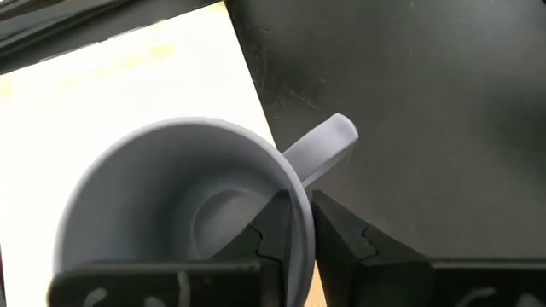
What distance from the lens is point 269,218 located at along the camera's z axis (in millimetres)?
79

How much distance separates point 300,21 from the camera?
37.1 cm

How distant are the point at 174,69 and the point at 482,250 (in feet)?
1.148

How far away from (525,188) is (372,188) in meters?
0.164

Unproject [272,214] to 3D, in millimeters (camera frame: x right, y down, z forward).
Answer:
(-1, 17, 82)

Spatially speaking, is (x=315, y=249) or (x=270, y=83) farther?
(x=270, y=83)

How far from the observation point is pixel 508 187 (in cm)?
30.3

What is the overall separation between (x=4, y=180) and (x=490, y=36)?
514 millimetres

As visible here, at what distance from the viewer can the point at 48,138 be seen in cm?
20.2

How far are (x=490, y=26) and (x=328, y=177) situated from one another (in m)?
0.283

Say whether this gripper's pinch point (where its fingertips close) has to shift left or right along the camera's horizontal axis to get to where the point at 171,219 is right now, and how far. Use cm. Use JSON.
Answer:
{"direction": "left", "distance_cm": 6.2}

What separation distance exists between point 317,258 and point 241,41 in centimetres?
34.4

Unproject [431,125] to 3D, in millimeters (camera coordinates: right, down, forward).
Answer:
(185, -37, 327)

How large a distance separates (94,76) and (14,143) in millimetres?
76

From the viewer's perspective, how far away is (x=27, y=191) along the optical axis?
19.4 centimetres

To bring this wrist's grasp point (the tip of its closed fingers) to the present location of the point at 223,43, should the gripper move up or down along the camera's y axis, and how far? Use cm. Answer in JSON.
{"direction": "up", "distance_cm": 10.6}

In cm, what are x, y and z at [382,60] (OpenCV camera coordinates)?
(13.6, -12.3, 34.9)

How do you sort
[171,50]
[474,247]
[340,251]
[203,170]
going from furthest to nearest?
[474,247] > [171,50] > [203,170] > [340,251]

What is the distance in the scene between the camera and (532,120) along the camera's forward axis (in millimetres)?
315

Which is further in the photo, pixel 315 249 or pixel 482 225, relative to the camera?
pixel 482 225

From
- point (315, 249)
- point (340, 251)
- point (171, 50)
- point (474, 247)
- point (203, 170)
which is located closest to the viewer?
point (340, 251)

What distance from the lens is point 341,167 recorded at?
326 mm

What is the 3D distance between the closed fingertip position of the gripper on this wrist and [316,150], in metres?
0.023

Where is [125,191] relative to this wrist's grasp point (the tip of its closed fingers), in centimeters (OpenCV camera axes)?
(-7.1, -0.5, 0.3)

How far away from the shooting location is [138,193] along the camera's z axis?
0.387ft

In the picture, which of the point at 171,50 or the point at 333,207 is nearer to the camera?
the point at 333,207

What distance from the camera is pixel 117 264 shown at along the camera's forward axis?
0.116ft
